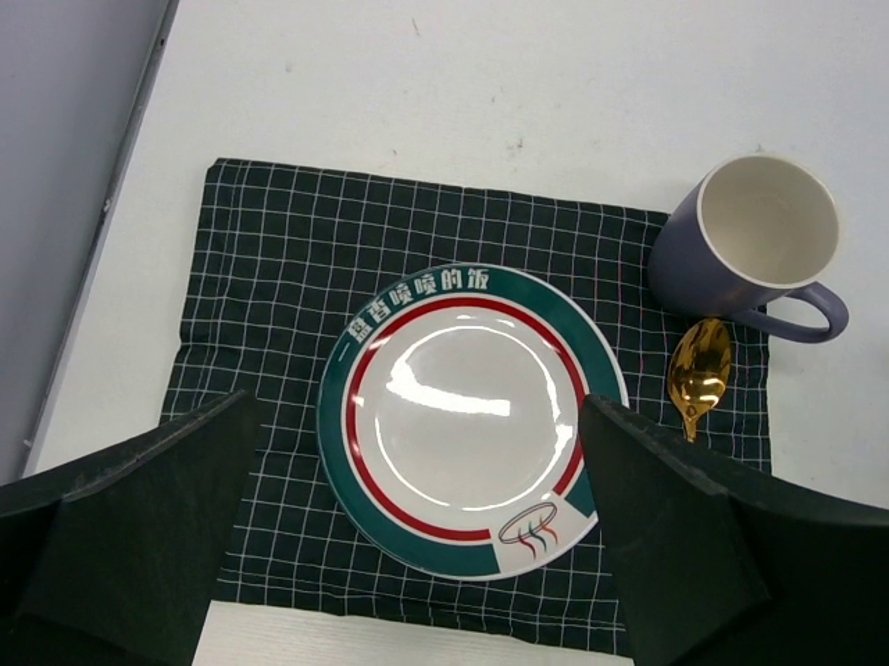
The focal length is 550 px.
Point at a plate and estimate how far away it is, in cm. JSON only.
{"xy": [461, 373], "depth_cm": 36.1}
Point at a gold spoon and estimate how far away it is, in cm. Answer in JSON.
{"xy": [702, 357], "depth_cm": 35.2}
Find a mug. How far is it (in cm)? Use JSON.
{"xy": [752, 239], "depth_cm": 33.3}
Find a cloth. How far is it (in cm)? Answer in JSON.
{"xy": [297, 246], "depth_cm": 37.6}
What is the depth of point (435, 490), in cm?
34.4
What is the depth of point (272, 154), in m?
0.399
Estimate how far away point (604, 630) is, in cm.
33.2
